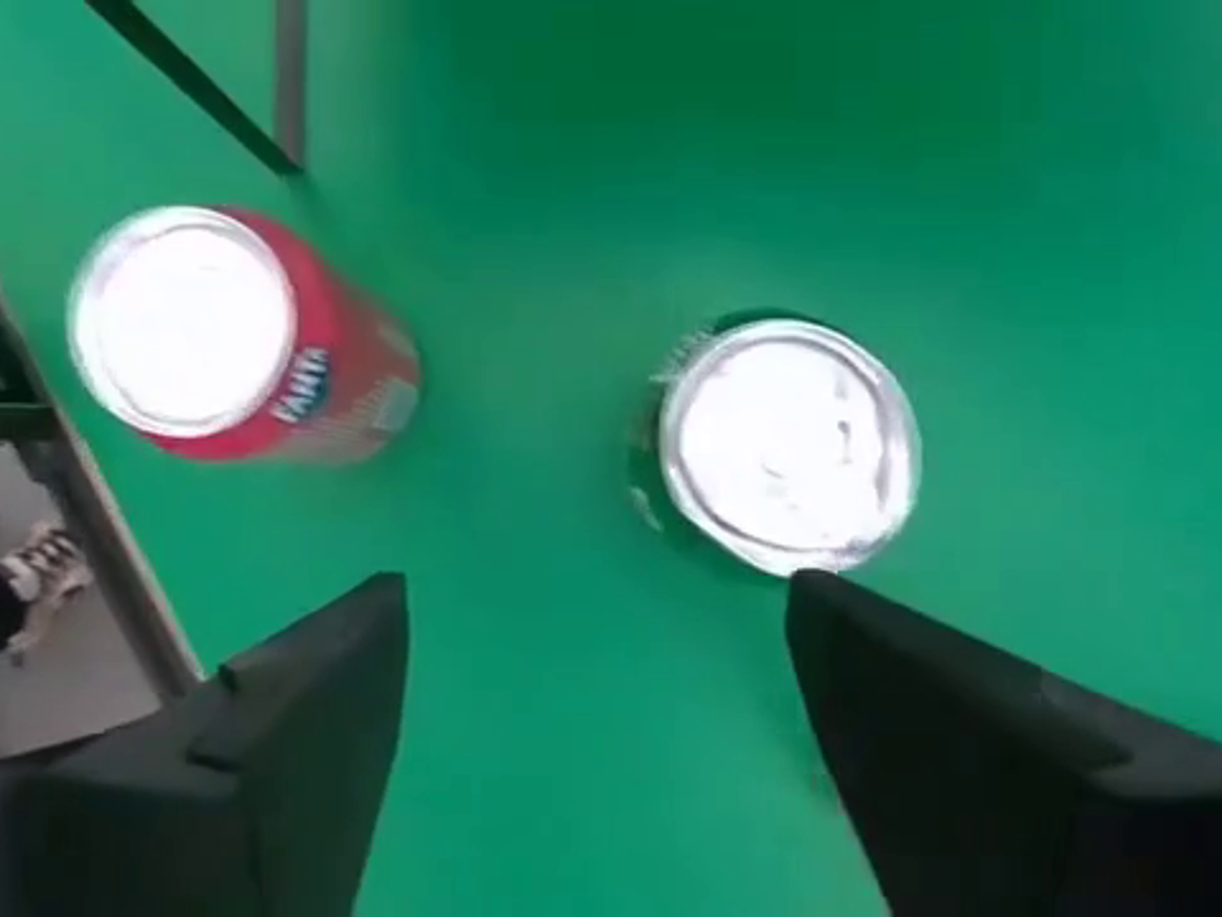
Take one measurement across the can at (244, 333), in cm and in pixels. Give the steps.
True span ≈ 6.2 cm
Endpoints: (241, 460), (247, 213)
Span in pixels = √((247 − 241)² + (460 − 213)²) = 247 px
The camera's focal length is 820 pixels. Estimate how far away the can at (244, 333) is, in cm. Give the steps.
Depth = focal length × true span ÷ span in pixels = 820 × 6.2 ÷ 247 = 20.6 cm
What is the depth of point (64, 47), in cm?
33.1
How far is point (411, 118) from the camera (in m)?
0.32
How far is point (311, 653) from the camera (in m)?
0.08
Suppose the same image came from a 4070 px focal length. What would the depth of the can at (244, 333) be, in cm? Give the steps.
Depth = focal length × true span ÷ span in pixels = 4070 × 6.2 ÷ 247 = 102.2 cm
